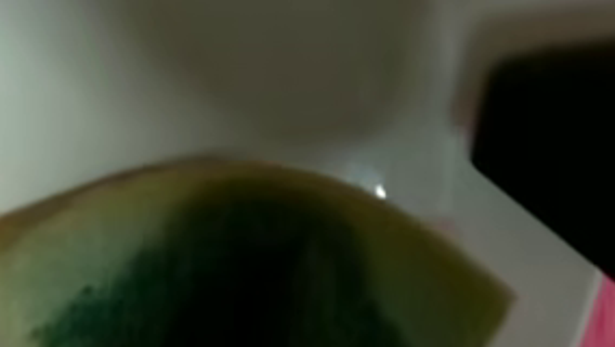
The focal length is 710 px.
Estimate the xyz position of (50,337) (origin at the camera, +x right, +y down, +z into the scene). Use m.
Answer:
(-0.027, 0.017, 0.071)

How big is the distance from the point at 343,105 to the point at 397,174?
0.015m

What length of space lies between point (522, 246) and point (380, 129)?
0.043 m

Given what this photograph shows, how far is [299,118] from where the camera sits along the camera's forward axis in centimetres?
8.3

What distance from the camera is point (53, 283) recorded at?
72 mm

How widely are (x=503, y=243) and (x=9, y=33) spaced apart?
0.268 feet

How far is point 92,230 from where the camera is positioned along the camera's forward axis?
73 mm

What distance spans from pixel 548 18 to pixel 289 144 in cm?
4.5

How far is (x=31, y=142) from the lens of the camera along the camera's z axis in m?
0.067

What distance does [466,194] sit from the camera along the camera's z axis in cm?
10.6

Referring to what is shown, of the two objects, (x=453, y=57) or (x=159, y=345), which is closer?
(x=159, y=345)

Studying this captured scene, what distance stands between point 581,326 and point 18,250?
0.354ft

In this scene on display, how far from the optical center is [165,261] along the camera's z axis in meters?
0.074

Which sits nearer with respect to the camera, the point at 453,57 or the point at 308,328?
the point at 308,328

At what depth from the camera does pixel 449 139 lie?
0.328 feet

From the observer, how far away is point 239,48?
0.246 ft

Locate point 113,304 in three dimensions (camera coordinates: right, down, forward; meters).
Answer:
(-0.021, 0.014, 0.073)

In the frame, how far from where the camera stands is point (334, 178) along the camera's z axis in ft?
0.293

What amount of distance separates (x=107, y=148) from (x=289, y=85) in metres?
0.022

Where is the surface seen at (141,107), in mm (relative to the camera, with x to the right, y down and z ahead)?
(-17, -7, 72)
